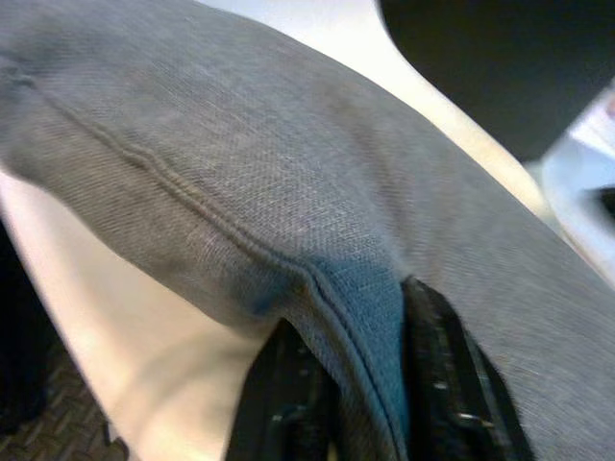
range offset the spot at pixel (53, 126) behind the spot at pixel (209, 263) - 0.021 meters
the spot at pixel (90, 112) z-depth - 0.095 meters
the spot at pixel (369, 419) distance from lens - 0.066 meters
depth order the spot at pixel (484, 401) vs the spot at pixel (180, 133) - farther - the spot at pixel (180, 133)
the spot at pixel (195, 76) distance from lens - 0.109 meters
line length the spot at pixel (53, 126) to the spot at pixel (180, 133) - 0.036 meters
